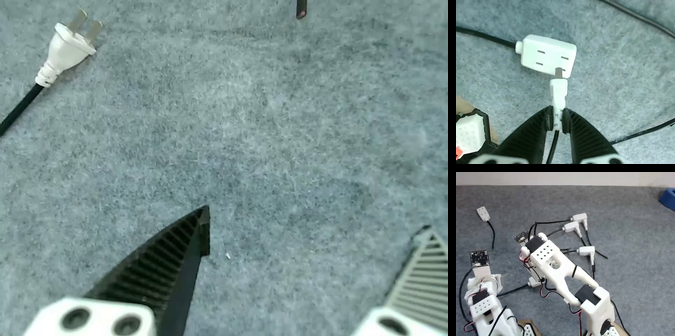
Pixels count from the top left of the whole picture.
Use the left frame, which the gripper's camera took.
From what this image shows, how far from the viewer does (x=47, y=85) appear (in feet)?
0.63

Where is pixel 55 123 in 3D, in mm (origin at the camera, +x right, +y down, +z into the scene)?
(-102, -27, 191)

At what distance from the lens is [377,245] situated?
13.1cm

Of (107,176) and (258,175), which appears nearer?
(258,175)

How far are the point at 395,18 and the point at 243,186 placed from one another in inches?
4.17

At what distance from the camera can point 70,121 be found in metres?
0.19

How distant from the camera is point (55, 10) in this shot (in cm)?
21.1

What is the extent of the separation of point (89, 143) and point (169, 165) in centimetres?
5.3

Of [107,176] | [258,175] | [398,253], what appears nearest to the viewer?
[398,253]

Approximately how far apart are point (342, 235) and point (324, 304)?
0.097 feet

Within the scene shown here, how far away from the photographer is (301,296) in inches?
5.31

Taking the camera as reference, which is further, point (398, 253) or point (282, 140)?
point (282, 140)

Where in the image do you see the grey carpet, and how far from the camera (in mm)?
(279,140), 151 mm

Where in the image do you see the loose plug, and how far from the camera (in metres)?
(68,43), 0.179 metres

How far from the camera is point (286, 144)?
0.491ft

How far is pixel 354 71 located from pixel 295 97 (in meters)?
0.03

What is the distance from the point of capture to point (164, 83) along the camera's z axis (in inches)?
6.92

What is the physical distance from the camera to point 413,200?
13.1 cm

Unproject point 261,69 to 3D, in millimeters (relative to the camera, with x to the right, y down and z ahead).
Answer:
(19, -50, 161)
